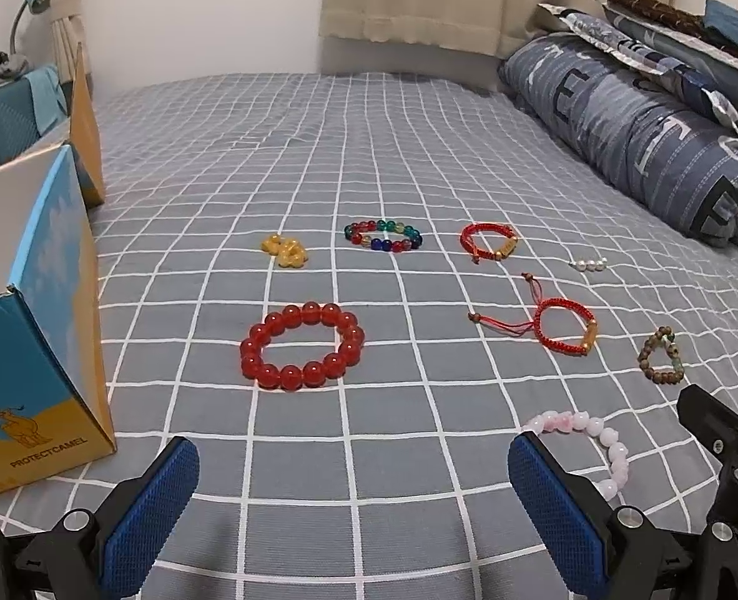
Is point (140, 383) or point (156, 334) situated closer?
point (140, 383)

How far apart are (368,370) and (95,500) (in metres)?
0.17

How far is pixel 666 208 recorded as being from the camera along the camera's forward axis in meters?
0.55

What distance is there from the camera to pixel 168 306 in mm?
258

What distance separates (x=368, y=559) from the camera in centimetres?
13.4

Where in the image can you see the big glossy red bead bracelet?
(303,346)

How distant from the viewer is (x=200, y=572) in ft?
0.39

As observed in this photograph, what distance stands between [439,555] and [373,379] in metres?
0.11

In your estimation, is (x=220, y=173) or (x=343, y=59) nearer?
(x=220, y=173)

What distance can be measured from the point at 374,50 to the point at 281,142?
679mm

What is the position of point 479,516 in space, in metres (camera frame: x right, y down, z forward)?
(0.053, 0.099, 0.153)

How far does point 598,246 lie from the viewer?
40.1 cm

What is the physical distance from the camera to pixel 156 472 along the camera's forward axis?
0.08 meters

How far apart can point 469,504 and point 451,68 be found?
129.2 centimetres

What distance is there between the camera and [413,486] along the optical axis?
0.542ft

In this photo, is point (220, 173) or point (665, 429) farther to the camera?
point (220, 173)

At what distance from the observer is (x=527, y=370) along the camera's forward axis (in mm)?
239

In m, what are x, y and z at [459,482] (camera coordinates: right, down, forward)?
(0.045, 0.088, 0.169)
